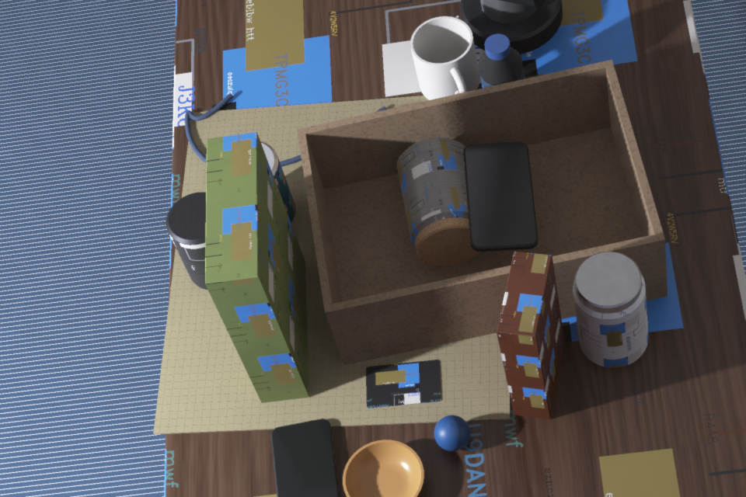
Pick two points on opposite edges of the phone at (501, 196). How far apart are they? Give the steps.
True span: about 7.6 cm
Edges: (467, 199), (533, 194)
Span in pixels = sqrt((533 - 467)^2 + (199 - 194)^2) = 66 px
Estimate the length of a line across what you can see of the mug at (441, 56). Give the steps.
True span: about 7.6 cm
Edges: (414, 62), (474, 49)
Span in pixels = sqrt((474 - 414)^2 + (62 - 49)^2) = 61 px
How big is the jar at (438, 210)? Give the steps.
True span: about 15.3 cm
Edges: (428, 138), (446, 265)
Span in pixels = sqrt((446 - 428)^2 + (265 - 138)^2) = 128 px
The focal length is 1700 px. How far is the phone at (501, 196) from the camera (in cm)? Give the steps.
Distance from the camera = focal length * true span / span in pixels = 1700 * 7.6 / 66 = 195.8 cm
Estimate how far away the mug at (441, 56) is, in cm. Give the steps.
Distance from the camera = focal length * true span / span in pixels = 1700 * 7.6 / 61 = 211.8 cm
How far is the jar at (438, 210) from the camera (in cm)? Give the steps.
Distance from the camera = focal length * true span / span in pixels = 1700 * 15.3 / 128 = 203.2 cm
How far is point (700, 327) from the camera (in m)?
1.919
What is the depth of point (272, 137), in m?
2.166
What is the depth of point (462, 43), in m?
2.152
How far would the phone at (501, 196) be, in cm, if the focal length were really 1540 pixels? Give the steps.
Distance from the camera = focal length * true span / span in pixels = 1540 * 7.6 / 66 = 177.3 cm
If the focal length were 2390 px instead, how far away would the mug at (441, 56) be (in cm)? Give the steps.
Distance from the camera = focal length * true span / span in pixels = 2390 * 7.6 / 61 = 297.8 cm
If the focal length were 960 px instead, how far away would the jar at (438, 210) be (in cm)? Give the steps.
Distance from the camera = focal length * true span / span in pixels = 960 * 15.3 / 128 = 114.8 cm
